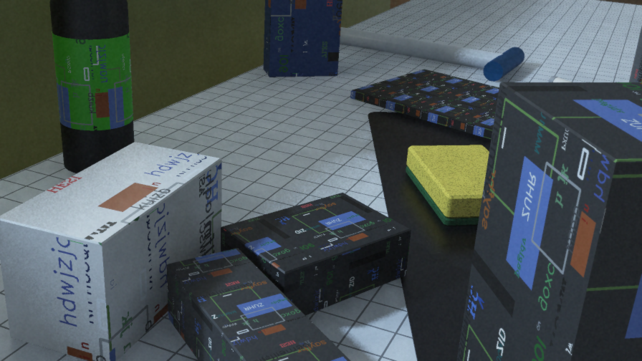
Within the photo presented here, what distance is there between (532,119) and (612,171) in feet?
0.189

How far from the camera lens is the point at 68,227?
0.373 m

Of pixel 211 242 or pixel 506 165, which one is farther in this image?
pixel 211 242

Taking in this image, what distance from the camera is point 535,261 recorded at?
0.293 meters

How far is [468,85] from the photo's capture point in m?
0.906

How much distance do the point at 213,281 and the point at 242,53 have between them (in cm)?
88.4

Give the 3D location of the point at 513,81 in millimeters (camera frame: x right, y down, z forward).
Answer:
(256, -132, 980)

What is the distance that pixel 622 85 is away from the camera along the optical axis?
0.326m

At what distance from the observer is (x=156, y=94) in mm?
1038

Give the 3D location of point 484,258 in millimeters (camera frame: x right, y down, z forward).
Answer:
(76, 36, 341)

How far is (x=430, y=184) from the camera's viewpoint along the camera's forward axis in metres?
0.594

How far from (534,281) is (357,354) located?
0.478ft

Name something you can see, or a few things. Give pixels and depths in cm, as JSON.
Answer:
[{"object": "hammer", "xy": [437, 51], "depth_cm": 104.3}, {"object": "sponge", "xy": [450, 180], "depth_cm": 58.3}, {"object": "box", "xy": [107, 248], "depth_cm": 36.4}]

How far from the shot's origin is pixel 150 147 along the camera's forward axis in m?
0.480

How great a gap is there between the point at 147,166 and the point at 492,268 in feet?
0.735

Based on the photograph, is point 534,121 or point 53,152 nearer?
point 534,121

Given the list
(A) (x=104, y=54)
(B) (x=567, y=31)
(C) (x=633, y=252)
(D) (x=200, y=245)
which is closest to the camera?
(C) (x=633, y=252)

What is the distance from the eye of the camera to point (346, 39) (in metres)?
1.105
